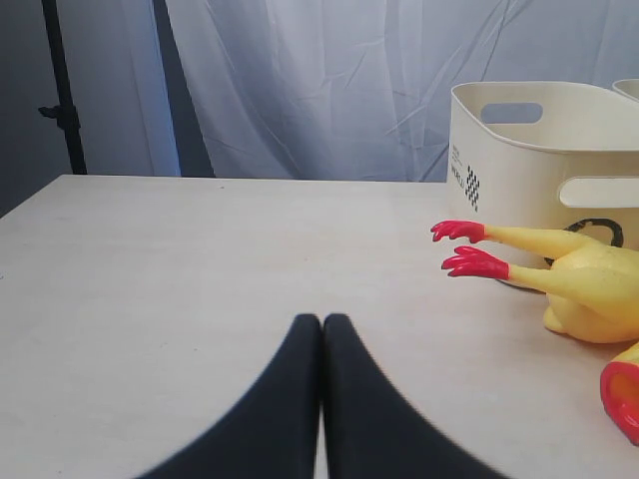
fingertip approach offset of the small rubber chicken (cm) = 21.3
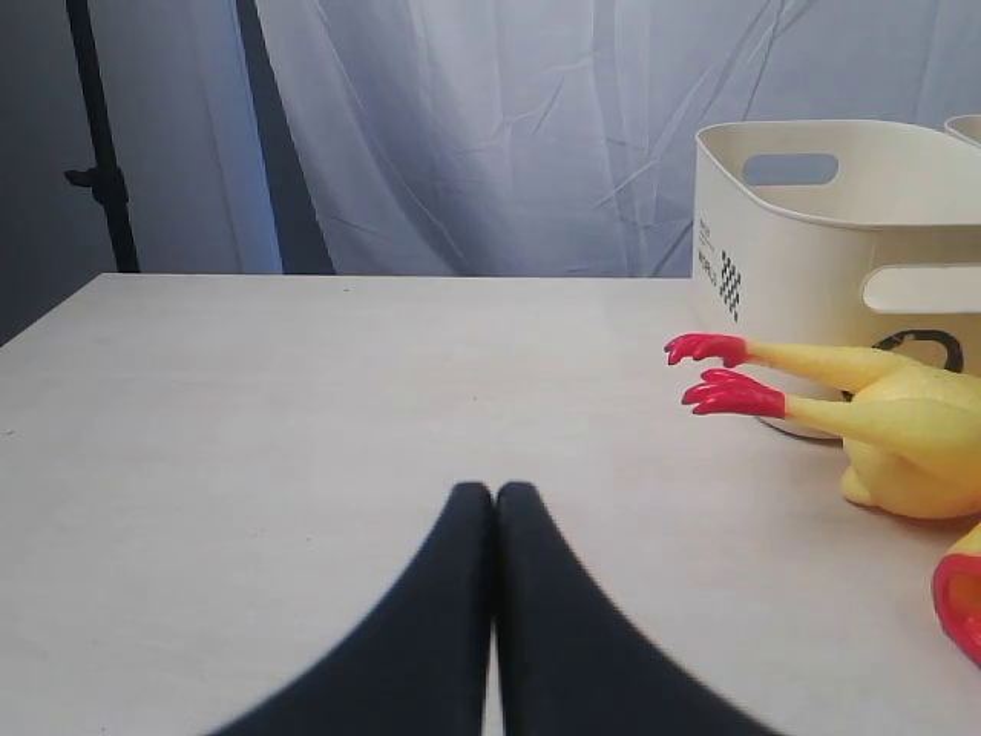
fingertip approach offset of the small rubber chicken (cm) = 21.6
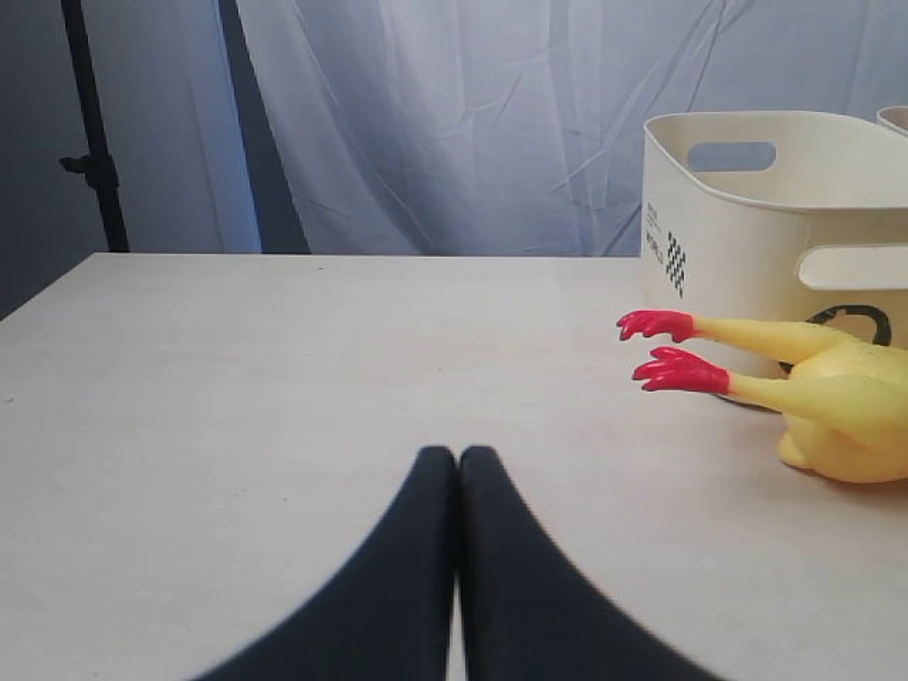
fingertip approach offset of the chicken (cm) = 21.2
